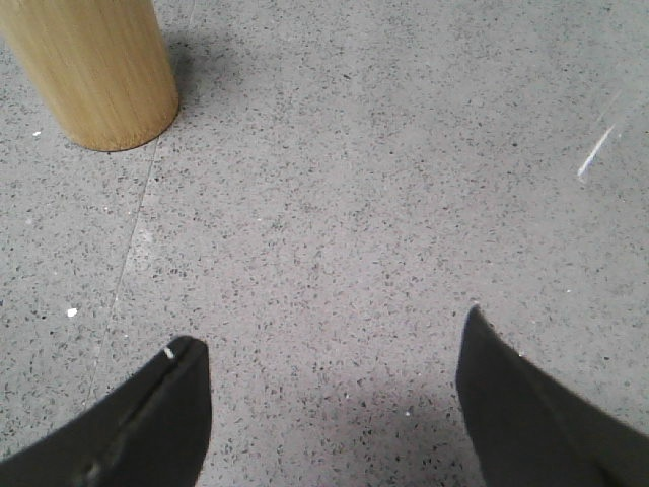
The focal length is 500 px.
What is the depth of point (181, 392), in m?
0.097
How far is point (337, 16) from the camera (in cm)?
40.0
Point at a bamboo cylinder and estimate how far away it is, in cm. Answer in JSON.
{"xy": [93, 55], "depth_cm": 26.2}
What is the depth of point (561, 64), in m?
0.378
